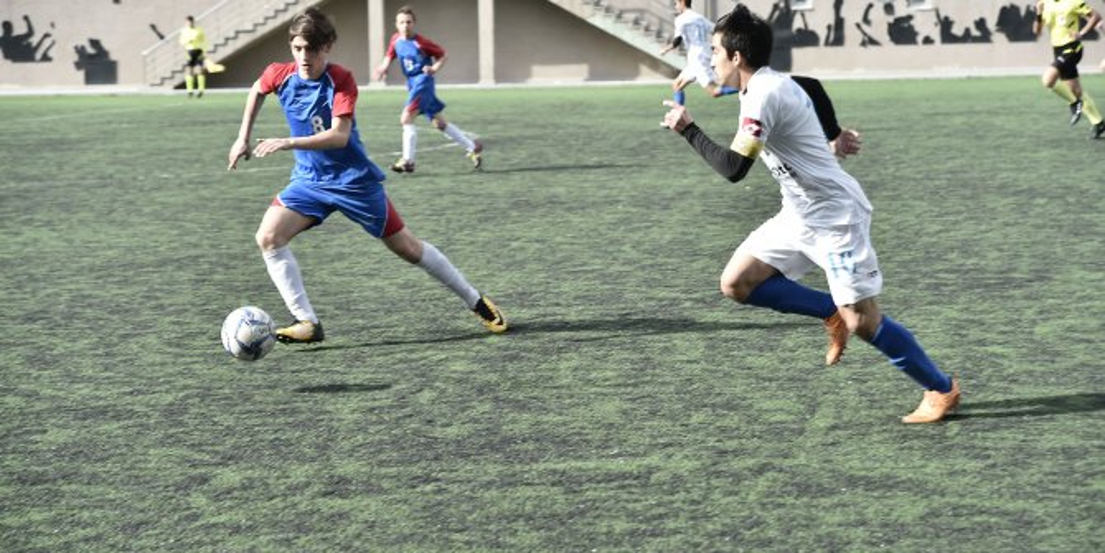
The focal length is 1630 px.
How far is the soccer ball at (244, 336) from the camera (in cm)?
781.6
